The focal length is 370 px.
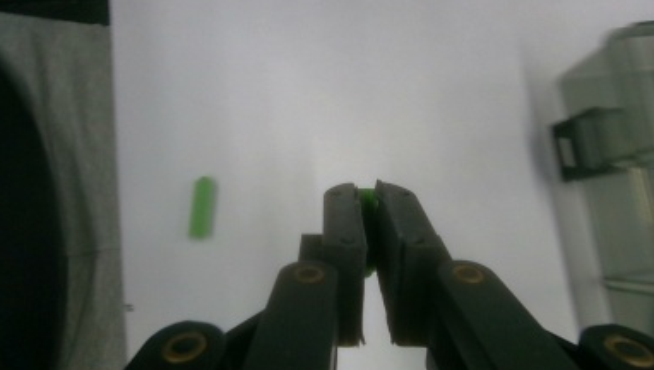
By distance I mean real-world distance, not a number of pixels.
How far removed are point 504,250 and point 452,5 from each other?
11.6 cm

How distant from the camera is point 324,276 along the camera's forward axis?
68 millimetres

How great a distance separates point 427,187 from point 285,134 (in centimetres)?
6.6

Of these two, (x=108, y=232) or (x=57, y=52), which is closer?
(x=108, y=232)

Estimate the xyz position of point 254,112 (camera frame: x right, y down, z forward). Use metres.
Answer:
(-0.032, -0.032, 0.163)

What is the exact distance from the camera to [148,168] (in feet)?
0.517

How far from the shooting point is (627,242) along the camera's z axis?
143 millimetres

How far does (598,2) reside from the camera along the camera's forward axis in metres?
0.182

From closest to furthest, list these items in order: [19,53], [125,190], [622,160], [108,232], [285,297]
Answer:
[285,297]
[622,160]
[125,190]
[108,232]
[19,53]

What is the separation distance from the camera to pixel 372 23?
0.565ft

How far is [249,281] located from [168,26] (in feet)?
0.386

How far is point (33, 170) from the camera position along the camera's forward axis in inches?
8.57

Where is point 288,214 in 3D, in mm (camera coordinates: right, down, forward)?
(-16, 13, 158)

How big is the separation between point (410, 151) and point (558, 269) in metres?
0.084

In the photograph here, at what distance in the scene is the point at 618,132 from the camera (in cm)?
13.6

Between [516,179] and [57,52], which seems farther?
[57,52]

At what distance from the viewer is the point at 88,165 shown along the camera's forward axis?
228 mm

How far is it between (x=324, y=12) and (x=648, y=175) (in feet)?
0.472

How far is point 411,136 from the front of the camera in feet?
0.545

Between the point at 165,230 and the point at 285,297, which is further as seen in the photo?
the point at 165,230

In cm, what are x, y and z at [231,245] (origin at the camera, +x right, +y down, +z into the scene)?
(-4.0, 2.5, 15.5)

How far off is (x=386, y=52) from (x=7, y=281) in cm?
22.3

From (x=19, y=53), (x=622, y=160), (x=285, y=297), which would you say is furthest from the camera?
(x=19, y=53)
